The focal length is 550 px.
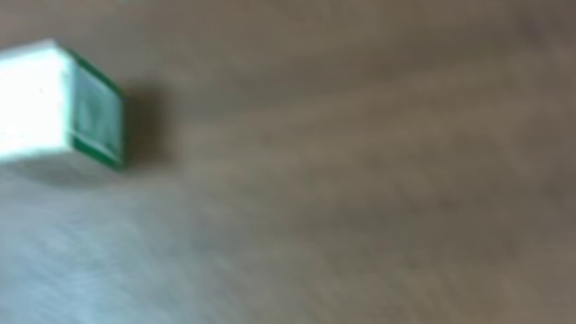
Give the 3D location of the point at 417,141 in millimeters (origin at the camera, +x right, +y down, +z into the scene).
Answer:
(35, -5, 153)

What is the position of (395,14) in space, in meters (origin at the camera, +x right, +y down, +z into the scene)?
(0.030, -0.042, 0.166)

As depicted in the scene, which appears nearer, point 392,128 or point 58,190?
point 392,128

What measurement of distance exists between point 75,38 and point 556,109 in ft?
0.502

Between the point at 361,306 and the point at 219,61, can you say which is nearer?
the point at 361,306

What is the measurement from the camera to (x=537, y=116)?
148mm

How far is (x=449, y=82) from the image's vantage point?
15.6cm

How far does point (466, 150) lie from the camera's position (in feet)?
0.491

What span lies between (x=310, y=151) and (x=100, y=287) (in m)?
0.076

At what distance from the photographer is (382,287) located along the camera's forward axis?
0.144m

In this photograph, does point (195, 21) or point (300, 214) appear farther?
point (195, 21)

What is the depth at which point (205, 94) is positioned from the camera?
0.173 m

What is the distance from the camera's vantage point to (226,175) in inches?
6.45

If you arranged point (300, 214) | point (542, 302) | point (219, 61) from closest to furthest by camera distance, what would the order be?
1. point (542, 302)
2. point (300, 214)
3. point (219, 61)

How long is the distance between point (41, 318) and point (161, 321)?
43 mm

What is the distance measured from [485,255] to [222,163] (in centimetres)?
7.7

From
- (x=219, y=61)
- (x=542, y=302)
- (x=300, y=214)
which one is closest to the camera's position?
(x=542, y=302)

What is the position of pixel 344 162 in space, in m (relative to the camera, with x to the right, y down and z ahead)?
(0.015, 0.000, 0.157)

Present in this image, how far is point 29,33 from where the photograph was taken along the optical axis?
19.9 centimetres

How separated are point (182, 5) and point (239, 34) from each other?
0.080 feet

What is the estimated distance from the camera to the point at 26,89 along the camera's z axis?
15.2 cm

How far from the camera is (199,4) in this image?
0.184m

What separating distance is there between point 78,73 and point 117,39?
0.035m
